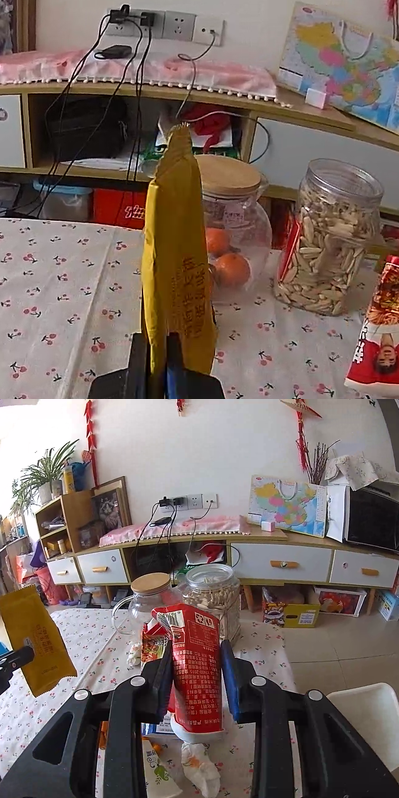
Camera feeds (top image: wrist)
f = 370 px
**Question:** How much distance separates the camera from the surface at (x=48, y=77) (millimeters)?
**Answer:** 824 millimeters

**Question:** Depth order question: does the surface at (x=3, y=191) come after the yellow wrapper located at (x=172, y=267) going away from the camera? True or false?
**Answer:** true

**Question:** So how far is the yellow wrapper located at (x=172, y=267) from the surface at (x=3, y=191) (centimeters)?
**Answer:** 96.5 centimeters

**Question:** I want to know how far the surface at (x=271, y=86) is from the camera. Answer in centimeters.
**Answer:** 85.9 centimeters

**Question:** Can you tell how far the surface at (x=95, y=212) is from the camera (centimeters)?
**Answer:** 99.5 centimeters

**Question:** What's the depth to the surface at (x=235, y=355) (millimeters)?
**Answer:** 321 millimeters

